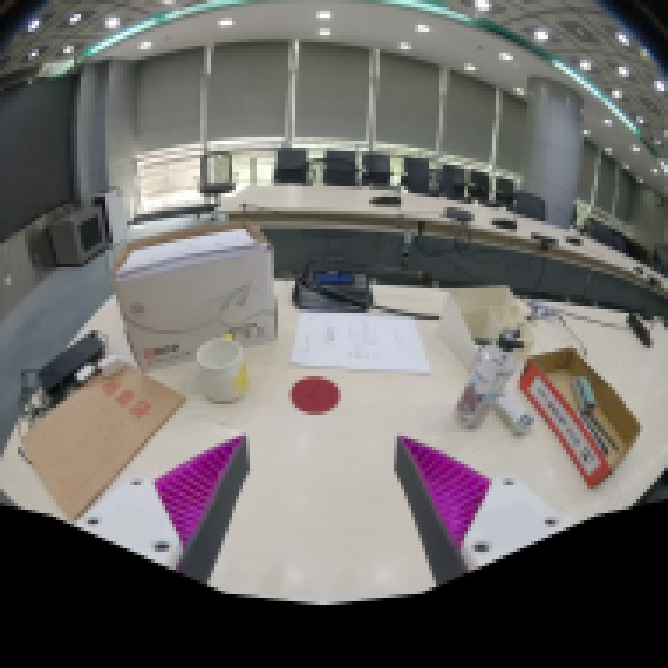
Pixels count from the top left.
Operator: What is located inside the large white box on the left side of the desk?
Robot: A white item resembling a stack of paper is in the large box.
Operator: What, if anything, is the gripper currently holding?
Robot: Nothing
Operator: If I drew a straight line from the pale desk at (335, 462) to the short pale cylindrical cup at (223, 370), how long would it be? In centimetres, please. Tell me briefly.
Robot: roughly 23.3cm
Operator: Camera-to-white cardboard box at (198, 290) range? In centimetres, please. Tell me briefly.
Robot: 51.7cm from the camera.
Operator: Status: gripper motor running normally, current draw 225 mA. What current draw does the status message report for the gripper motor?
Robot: 225 mA
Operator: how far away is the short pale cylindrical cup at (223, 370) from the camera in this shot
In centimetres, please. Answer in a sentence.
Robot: It's roughly 48.1cm from the lens.
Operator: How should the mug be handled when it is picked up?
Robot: Grasp it firmly by its sides and keep it upright in case it contains liquid.
